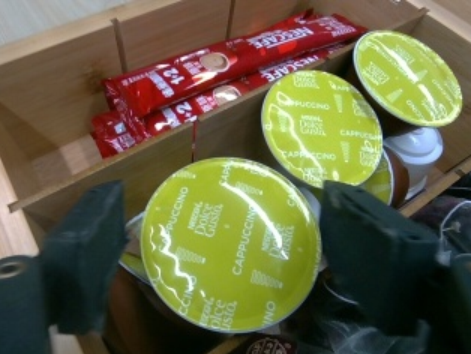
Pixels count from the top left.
gripper opening for the lid at (231, 243) (m) ... 0.05
viewer distance to the lid at (231, 243) (m) ... 0.09
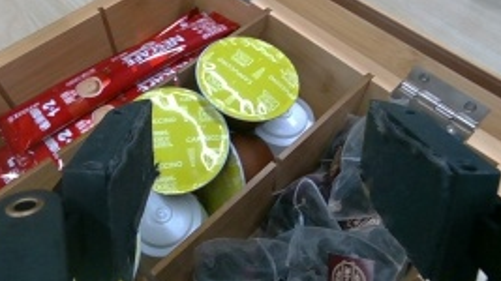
viewer distance to the wooden tea box at (379, 12) (m) ... 0.21
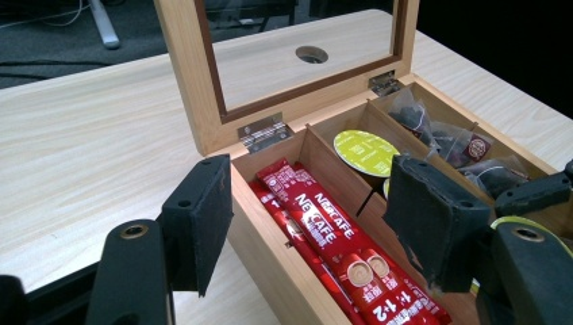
viewer distance to the wooden tea box at (283, 83) (m) ... 0.22
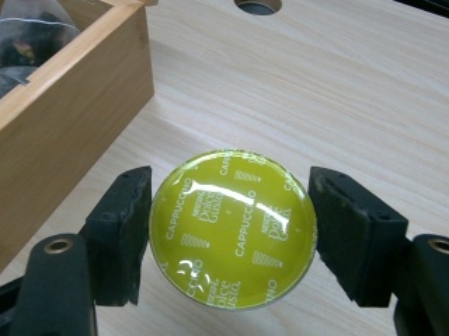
viewer distance to the lid at (233, 228) (m) ... 0.08
